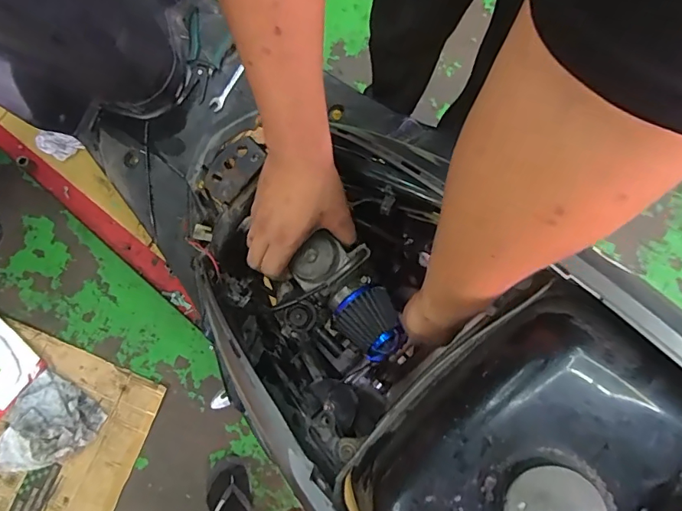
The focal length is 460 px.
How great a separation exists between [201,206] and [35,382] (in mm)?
705

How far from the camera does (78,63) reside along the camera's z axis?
0.621 m

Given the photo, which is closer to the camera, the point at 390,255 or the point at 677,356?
the point at 677,356

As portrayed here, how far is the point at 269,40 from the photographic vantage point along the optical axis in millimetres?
355

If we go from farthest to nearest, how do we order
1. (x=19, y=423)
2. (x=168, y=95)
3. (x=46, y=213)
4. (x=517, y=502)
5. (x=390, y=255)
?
(x=46, y=213), (x=19, y=423), (x=168, y=95), (x=390, y=255), (x=517, y=502)

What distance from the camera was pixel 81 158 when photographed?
3.224 ft

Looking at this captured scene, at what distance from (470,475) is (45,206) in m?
1.217

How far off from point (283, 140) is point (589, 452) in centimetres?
32.3

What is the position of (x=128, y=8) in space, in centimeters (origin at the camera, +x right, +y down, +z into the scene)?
(-31.1, -36.1, 64.7)

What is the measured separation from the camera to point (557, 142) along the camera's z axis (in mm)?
194

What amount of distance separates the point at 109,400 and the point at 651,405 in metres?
1.097

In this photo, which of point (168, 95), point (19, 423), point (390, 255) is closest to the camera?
point (390, 255)

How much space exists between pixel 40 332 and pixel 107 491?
16.34 inches

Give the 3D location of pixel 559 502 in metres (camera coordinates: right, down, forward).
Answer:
(0.126, 0.143, 0.279)

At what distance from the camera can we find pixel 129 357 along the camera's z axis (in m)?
1.086

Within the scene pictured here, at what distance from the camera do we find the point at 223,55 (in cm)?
78.0

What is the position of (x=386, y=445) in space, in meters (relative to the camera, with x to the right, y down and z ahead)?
(0.036, 0.152, 0.372)

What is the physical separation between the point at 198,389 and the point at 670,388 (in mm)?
977

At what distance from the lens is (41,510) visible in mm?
1009

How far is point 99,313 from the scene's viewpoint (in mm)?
1093

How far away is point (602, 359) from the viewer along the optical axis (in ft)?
0.997

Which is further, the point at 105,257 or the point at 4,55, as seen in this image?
the point at 105,257
